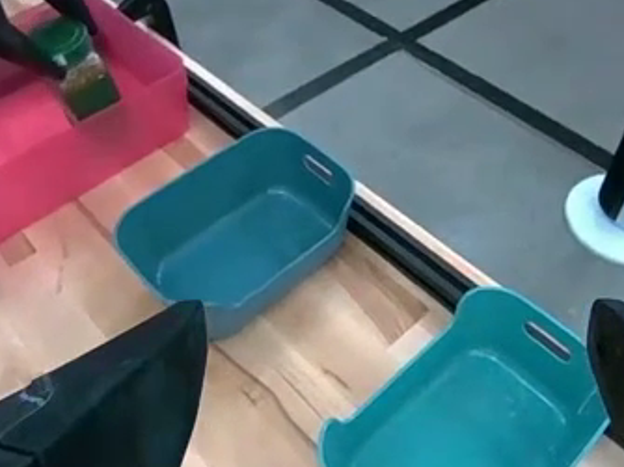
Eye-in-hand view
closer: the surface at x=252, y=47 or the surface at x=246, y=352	the surface at x=246, y=352
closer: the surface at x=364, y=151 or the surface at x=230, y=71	the surface at x=364, y=151
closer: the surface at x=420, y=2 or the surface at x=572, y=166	the surface at x=572, y=166
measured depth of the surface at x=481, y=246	1.50 metres
